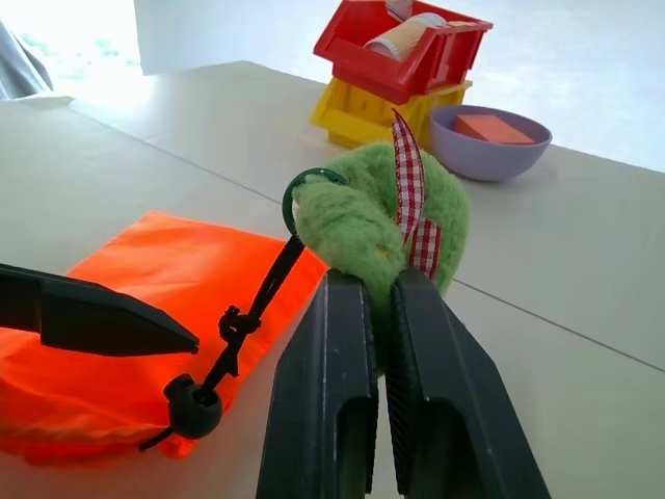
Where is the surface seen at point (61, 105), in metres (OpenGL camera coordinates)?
(-0.358, 0.195, -0.546)

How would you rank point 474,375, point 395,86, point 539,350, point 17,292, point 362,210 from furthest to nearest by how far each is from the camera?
point 395,86 → point 539,350 → point 17,292 → point 362,210 → point 474,375

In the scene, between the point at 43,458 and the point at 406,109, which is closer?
the point at 43,458

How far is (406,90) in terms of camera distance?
43.2cm

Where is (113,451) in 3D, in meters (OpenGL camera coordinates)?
(-0.091, -0.085, -0.172)

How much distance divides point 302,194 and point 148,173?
37.2cm

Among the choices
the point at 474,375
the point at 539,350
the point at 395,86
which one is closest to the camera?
the point at 474,375

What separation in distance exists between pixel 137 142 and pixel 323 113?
220mm

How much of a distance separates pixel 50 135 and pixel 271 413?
0.545 meters

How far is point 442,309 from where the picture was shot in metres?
0.073

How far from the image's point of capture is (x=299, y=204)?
3.79 inches

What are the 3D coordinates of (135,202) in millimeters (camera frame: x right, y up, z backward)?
(-174, 44, -370)

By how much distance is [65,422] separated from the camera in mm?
166

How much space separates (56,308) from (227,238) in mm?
154

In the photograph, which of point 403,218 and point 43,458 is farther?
point 43,458

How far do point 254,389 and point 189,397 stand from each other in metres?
0.061

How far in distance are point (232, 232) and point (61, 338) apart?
0.536 feet

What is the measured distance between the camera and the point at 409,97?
447mm

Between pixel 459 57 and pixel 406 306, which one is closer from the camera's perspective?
pixel 406 306

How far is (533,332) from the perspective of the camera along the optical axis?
10.48 inches

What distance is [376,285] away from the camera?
80 millimetres

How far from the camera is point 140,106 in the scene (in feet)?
1.849

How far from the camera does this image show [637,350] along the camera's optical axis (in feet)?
0.848
